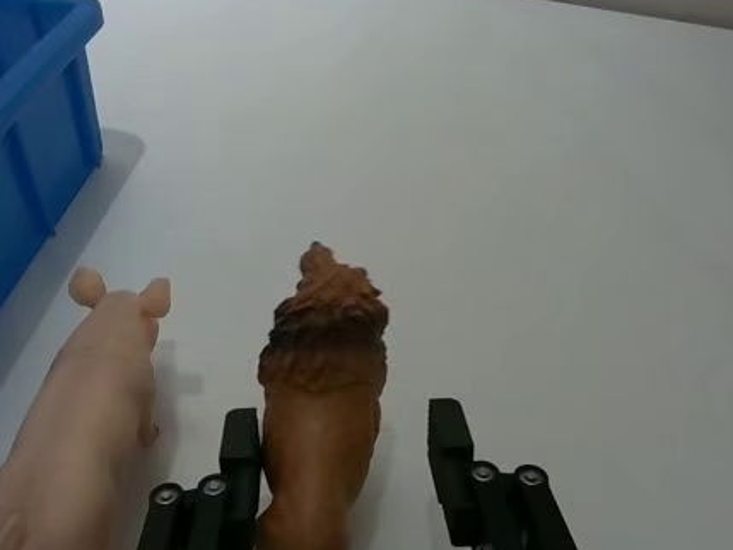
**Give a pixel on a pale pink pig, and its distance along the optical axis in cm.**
(81, 444), 15.4 centimeters

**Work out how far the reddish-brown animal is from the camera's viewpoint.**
15.8 centimeters.

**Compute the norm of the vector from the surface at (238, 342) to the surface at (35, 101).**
11.2 centimeters.

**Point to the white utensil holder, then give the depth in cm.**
No white utensil holder in view, so I can't say.

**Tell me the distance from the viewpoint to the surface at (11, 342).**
22.6 centimeters.

